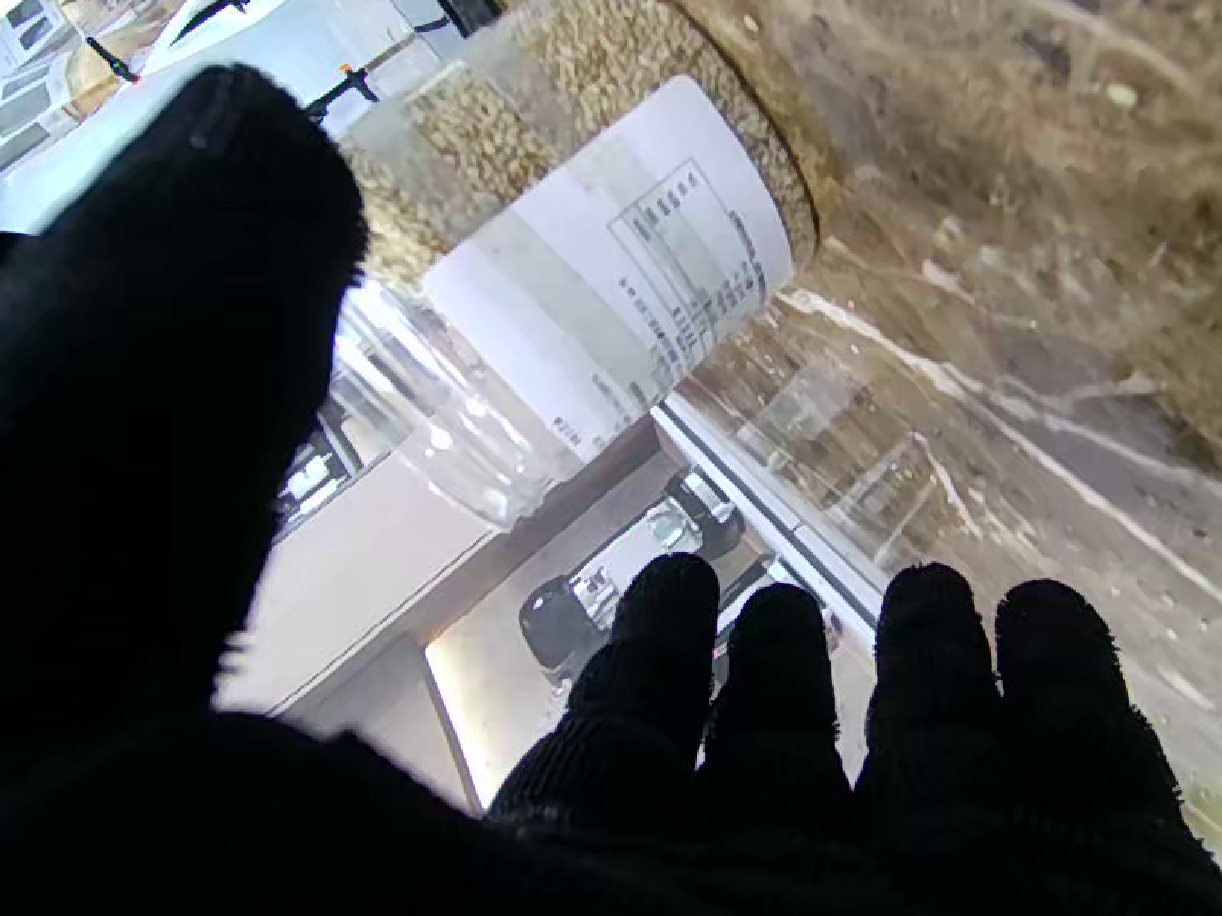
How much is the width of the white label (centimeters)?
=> 5.9 cm
